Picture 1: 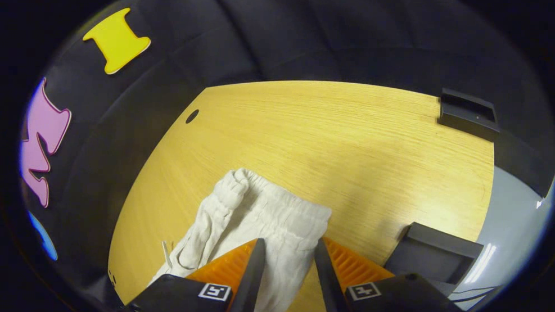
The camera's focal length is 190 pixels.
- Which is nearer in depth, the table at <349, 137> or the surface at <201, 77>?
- the table at <349, 137>
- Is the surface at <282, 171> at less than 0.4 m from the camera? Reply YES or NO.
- YES
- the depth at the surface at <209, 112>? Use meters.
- approx. 0.445 m
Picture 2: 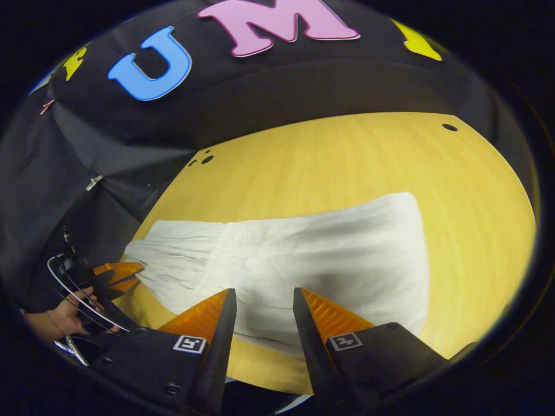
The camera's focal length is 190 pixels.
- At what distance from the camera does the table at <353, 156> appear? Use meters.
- approx. 0.322 m
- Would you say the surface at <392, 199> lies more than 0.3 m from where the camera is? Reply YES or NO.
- NO
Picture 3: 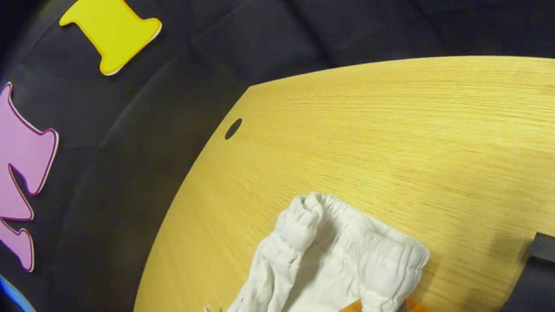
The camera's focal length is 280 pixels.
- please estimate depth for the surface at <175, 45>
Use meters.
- approx. 0.546 m
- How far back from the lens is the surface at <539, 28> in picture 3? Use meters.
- approx. 0.277 m
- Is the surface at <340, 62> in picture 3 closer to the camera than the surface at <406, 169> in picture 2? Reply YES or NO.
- NO
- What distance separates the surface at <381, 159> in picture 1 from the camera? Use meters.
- approx. 0.162 m
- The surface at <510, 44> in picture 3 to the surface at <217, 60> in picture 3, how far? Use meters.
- approx. 0.657 m
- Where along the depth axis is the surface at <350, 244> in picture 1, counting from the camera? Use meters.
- approx. 0.130 m
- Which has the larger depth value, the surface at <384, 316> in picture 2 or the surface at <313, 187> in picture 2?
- the surface at <313, 187> in picture 2
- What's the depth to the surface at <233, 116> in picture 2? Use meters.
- approx. 0.526 m
